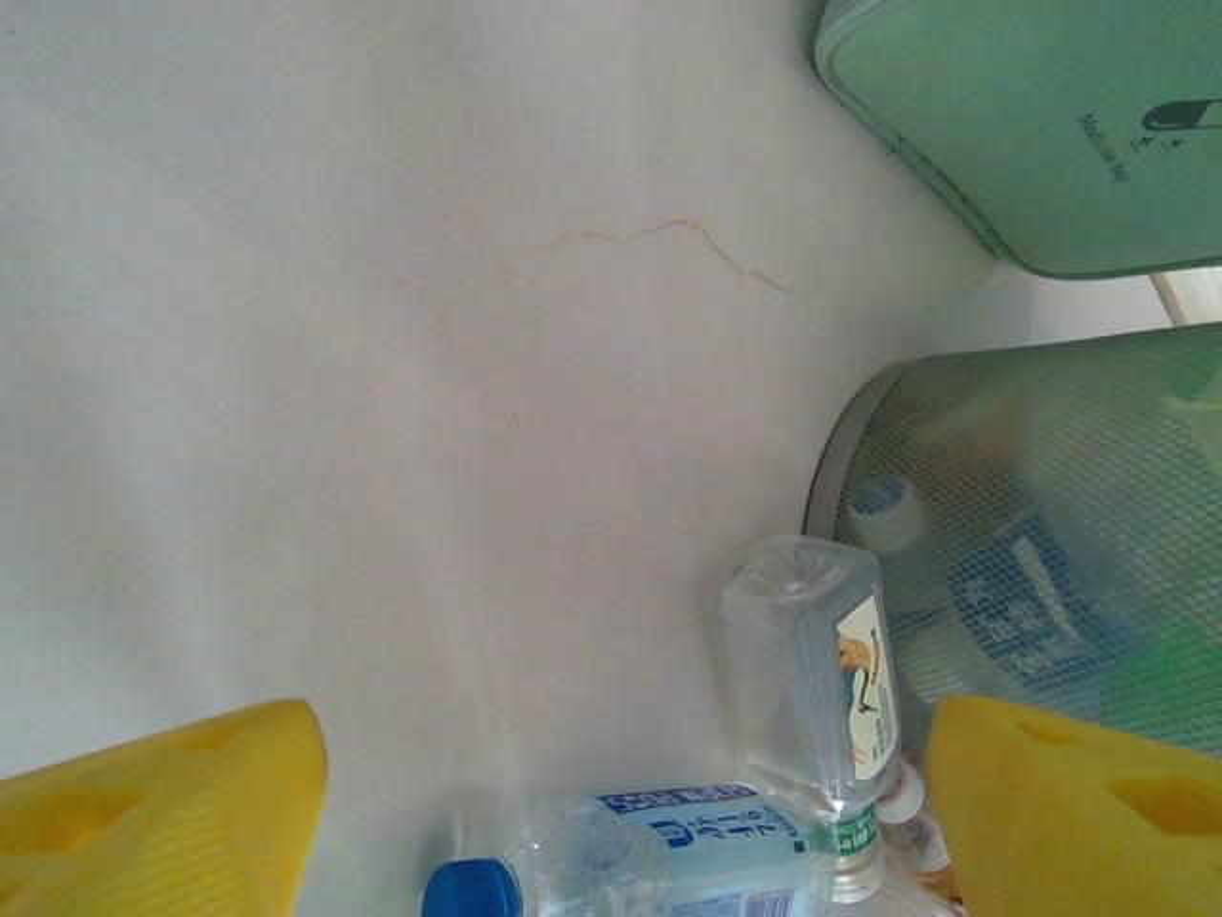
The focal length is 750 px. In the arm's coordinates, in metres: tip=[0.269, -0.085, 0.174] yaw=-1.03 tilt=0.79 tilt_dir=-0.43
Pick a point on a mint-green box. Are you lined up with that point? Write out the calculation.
Mint-green box: at (1032, 115)
Spot straight below the gripper: (277, 567)
Error right in the image ≈ 0.296 m
Error up in the image ≈ 0.174 m
Image right, in the arm's axes = (cos(yaw), sin(yaw)) = (cos(-1.03), sin(-1.03)) = (0.515, -0.857)
Image up, in the arm's axes = (-sin(yaw), cos(yaw)) = (0.857, 0.515)
Move = error right × image right + error up × image up = 0.296 × (0.515, -0.857) + 0.174 × (0.857, 0.515) = (0.302, -0.164) m
New position = tip + move = (0.269, -0.085) + (0.302, -0.164) = (0.571, -0.249) m
Length of the move = √(0.302² + (-0.164)²) = 0.344 m
Lined up (within 0.02 m)? 0.344 ≥ 0.02, so no
